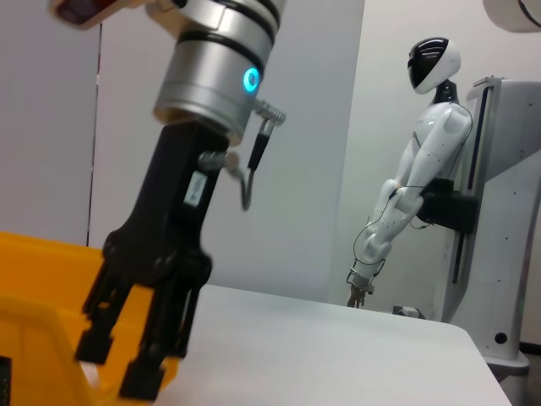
**Question:** What distance is the spot at pixel (363, 184) from the camera at (metres)? Leave out the unit.
**Answer:** 2.65

**Question:** Need to know the nearer one: the spot at pixel (389, 54) or the spot at pixel (467, 202).
**Answer:** spot at pixel (467, 202)

**Question:** Say which is nearer to the lens: the spot at pixel (418, 69) or the spot at pixel (265, 237).
**Answer:** spot at pixel (265, 237)

